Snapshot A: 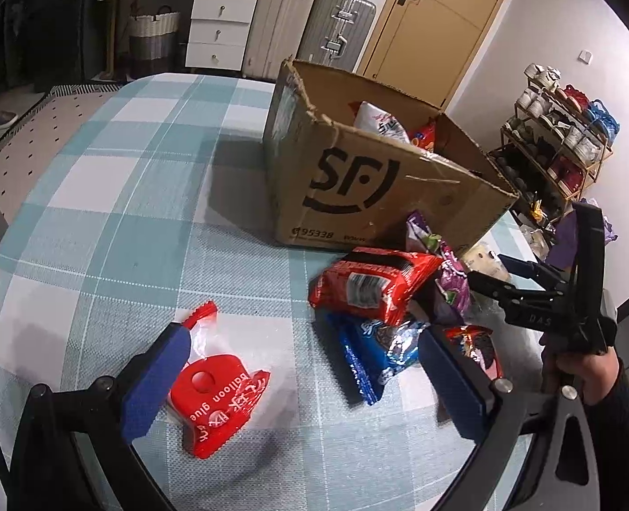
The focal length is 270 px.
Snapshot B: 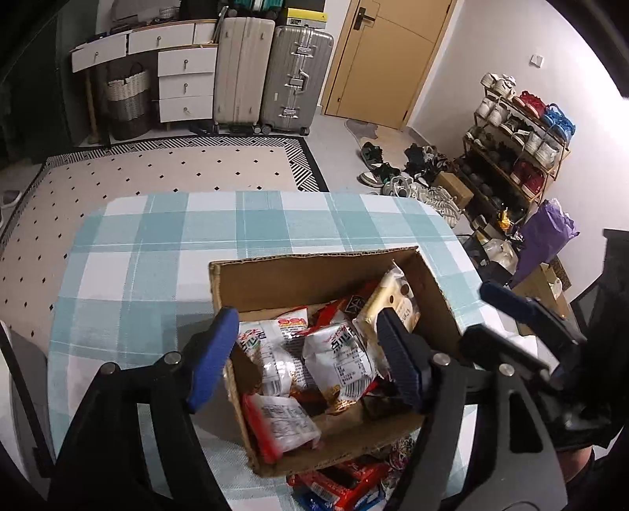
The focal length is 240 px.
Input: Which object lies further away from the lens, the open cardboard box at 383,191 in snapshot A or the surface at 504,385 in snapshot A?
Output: The open cardboard box at 383,191 in snapshot A
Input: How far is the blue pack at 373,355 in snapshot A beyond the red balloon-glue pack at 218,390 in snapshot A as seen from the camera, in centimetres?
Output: Approximately 4.9 centimeters
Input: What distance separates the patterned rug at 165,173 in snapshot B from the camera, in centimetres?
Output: Approximately 123.8 centimeters
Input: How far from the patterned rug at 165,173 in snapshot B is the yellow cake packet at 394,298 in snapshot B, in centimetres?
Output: Approximately 148.6 centimeters
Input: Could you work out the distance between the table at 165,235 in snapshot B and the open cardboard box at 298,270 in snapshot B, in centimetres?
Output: Approximately 24.7 centimeters
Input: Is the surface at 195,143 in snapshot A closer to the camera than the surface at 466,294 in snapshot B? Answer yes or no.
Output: Yes
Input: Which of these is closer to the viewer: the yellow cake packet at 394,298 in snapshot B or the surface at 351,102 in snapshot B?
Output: The yellow cake packet at 394,298 in snapshot B
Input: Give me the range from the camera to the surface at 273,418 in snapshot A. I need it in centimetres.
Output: Approximately 16.3 centimeters
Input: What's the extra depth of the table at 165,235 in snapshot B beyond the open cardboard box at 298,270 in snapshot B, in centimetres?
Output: Approximately 10.3 centimeters
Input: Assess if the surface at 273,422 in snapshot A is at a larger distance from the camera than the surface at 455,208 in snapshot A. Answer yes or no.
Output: No
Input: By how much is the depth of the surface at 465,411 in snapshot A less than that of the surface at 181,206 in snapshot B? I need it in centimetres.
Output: 32.1 centimeters
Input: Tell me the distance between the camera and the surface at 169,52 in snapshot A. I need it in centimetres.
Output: Approximately 138.4 centimeters
